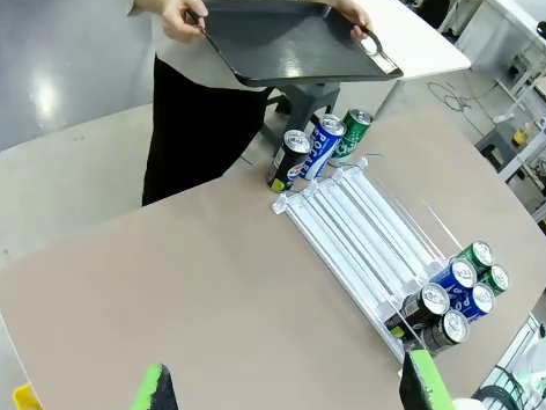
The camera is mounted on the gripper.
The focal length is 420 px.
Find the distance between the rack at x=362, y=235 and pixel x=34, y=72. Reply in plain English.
It's about 201.2 centimetres.
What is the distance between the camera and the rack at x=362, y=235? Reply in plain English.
Around 77.0 centimetres.
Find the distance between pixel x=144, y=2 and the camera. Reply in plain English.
69.2 centimetres, roughly.
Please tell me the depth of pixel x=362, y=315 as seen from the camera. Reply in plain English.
It's about 67.9 centimetres away.
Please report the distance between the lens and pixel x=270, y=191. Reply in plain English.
I'd estimate 76.4 centimetres.
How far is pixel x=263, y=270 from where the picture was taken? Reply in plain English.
66.8 centimetres from the camera.
